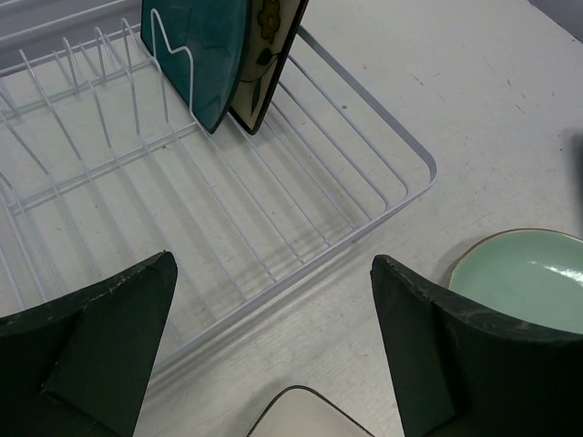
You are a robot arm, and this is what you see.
If you faced the camera, which of your ears, right or left, would be farther from the mint-green plate located at (523, 273)?

right

Would the dish rack located at (114, 177) be on the left or right hand side of a person looking over the camera's shoulder?

left

